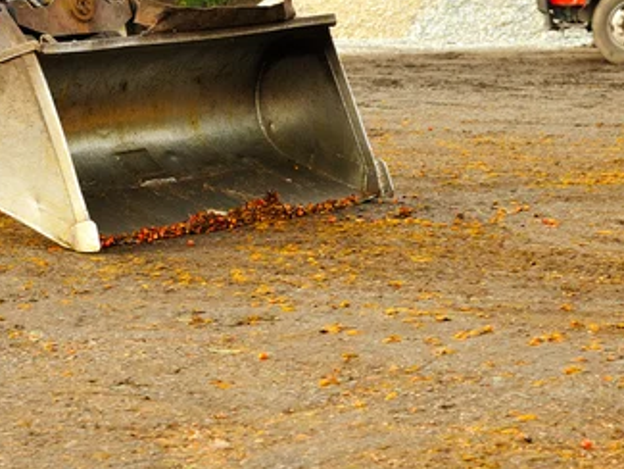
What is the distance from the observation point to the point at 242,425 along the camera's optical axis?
15.2 feet

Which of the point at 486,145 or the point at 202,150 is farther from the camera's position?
the point at 486,145

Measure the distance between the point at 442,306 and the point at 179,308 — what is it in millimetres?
998

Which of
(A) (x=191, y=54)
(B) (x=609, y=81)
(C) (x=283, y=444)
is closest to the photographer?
(C) (x=283, y=444)

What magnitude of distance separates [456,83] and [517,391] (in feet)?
40.2

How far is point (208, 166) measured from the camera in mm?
8212

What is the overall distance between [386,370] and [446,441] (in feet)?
2.60

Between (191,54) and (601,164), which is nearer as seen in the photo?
(191,54)

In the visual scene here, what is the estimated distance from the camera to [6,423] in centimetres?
466

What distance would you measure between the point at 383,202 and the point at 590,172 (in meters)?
1.91

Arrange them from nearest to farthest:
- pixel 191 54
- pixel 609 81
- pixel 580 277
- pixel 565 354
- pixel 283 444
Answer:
pixel 283 444 → pixel 565 354 → pixel 580 277 → pixel 191 54 → pixel 609 81

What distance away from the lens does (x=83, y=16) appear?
7667 mm

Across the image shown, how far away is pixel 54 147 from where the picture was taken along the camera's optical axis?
696cm

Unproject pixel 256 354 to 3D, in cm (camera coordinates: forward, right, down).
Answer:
(545, -19, 40)

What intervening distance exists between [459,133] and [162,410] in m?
7.81

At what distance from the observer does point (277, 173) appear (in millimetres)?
8362

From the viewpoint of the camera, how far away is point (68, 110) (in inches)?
301

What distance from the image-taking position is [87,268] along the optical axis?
6.90m

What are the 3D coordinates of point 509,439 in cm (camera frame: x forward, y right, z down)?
(445, 54, 56)

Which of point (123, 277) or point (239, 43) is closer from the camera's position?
point (123, 277)

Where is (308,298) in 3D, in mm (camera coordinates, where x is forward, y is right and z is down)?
(6280, -15, 250)

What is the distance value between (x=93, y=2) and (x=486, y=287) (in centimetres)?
247

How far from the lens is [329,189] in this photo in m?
8.36
